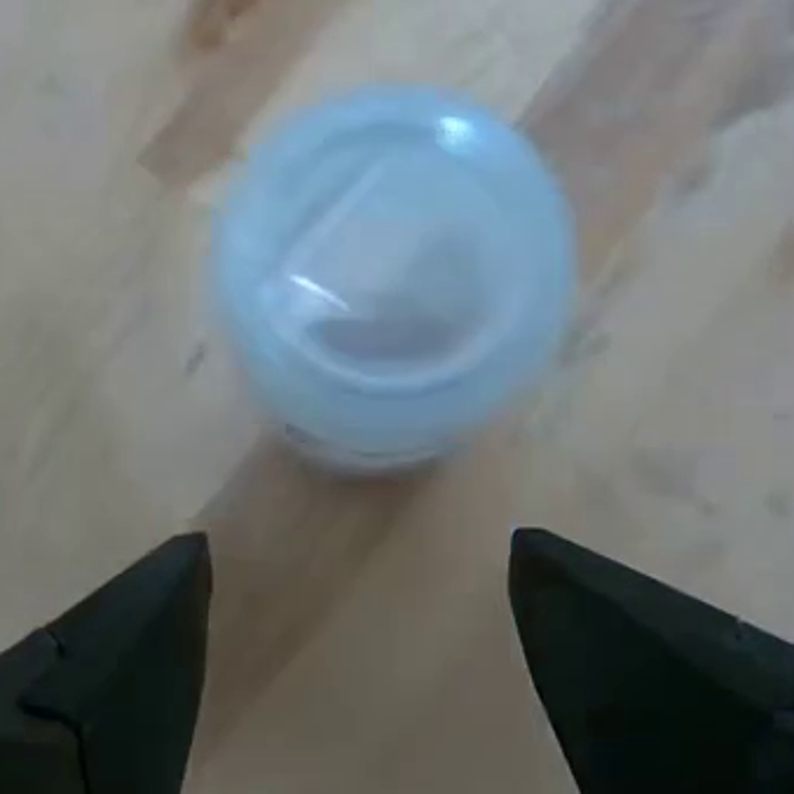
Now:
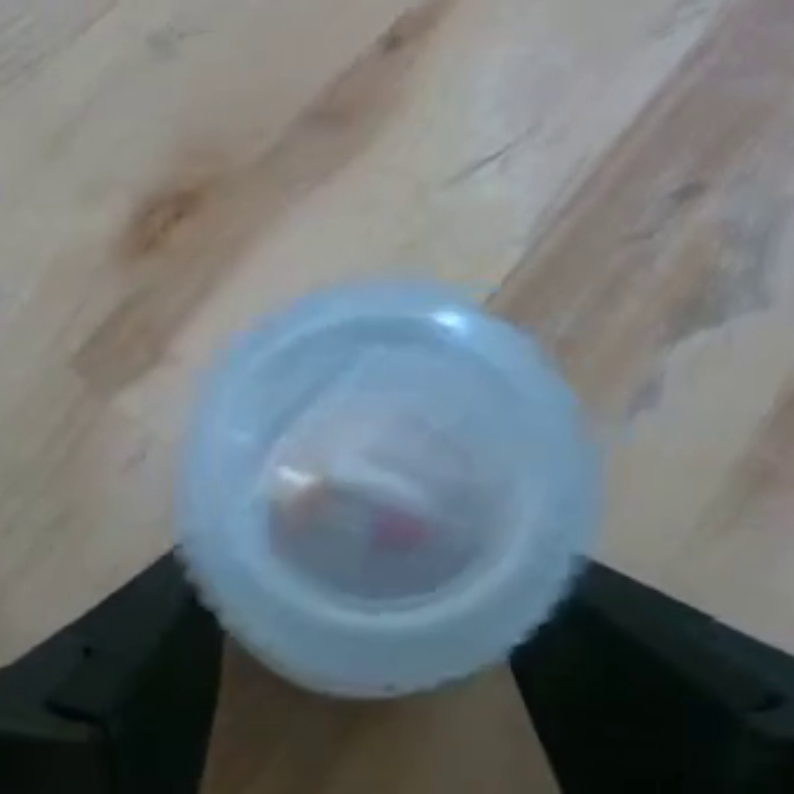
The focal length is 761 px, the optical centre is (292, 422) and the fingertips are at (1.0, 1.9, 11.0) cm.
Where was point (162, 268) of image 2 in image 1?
[225, 62]
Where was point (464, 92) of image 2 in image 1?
out of view
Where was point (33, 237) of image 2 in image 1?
[95, 36]
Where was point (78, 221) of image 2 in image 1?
[139, 19]
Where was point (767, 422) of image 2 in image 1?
out of view
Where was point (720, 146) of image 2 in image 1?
out of view
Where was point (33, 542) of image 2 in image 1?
[119, 331]
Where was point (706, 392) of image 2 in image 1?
[756, 171]
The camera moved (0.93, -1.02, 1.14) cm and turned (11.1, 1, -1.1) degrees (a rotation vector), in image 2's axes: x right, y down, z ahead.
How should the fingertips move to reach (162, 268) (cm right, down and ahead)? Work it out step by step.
In image 1: (225, 62)
Lens distortion: small
With the camera's turn undone = (225, 62) rotated by (-11.1, -1, 1.1) degrees = (222, 228)
Parallax in x = 222 - 162 = 60 px
Pixels from centre = 222 - 292 = -70 px
Depth = (focal length * move right - pixels from centre * move ahead) / parallax = (761 * 0.93 - (-70) * 1.14) / 60 = (707.73 - (-79.8)) / 60 = 787.53 / 60 = 13.1 cm
Right of the camera = (x - centre x) * depth / focal length = (162 - 292) * 13.1 / 761 = -2.2 cm
Down from the camera = (y - centre y) * depth / focal length = (268 - 422) * 13.1 / 761 = -2.7 cm
From the fingertips = (right, down, depth) - fingertips = (-2.2, -2.7, 13.1) - (1.0, 1.9, 11.0) = (-3.2, -4.6, 2.1) cm
Would closing now pinch that exact spot? no
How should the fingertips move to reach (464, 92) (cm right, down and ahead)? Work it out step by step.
In image 1: out of view, so can't triangulate
Estimated depth ≈ 13.7 cm
Right of the camera = (x - centre x) * depth / focal length = (464 - 292) * 13.7 / 761 = 3.1 cm
Down from the camera = (y - centre y) * depth / focal length = (92 - 422) * 13.7 / 761 = -5.9 cm
From the fingertips = (right, down, depth) - fingertips = (3.1, -5.9, 13.7) - (1.0, 1.9, 11.0) = (2.1, -7.8, 2.7) cm
Would closing now pinch that exact spot? no
